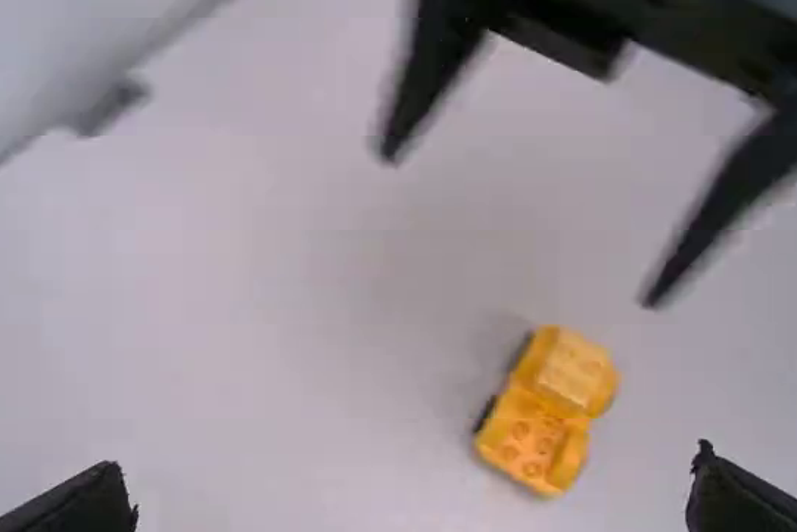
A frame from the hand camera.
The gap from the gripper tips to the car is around 255 millimeters.
